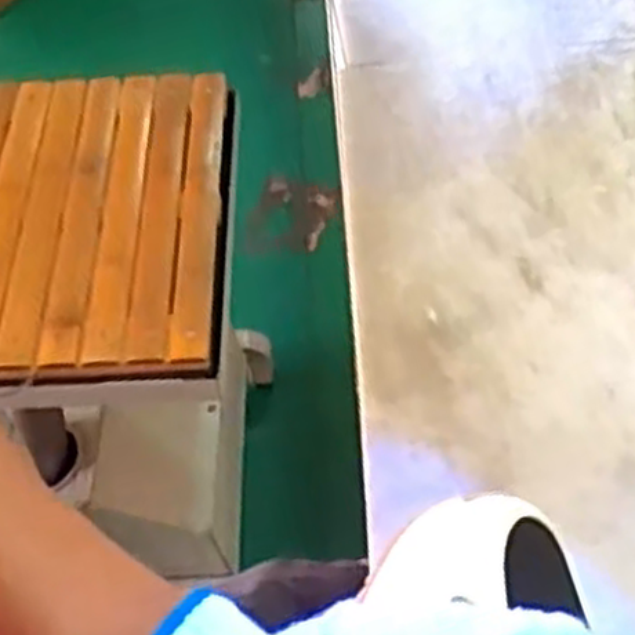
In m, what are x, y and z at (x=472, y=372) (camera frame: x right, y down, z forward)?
(0.076, 0.027, 0.522)

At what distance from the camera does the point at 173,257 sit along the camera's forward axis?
3.140ft

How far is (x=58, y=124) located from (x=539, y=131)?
22.73 inches

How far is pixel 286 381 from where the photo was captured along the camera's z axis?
1435mm

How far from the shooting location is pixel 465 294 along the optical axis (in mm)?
551

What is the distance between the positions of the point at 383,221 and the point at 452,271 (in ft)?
0.170

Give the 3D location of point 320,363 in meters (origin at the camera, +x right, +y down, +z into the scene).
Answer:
(0.005, 0.062, 1.440)

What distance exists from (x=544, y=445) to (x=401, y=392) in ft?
0.241

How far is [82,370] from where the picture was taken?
2.868 ft

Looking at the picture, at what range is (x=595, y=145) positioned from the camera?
615mm

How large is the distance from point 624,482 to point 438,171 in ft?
0.717

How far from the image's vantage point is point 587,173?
59.4cm

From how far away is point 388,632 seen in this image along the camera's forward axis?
31.0 centimetres

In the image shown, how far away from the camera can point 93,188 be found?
1.020 m

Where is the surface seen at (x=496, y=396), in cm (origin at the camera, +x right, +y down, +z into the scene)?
(8.6, 3.8, 51.3)

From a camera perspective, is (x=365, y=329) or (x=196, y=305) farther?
(x=196, y=305)

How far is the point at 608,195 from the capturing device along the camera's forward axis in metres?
0.587

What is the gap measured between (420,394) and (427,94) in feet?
0.732

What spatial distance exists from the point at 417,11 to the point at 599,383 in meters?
0.314
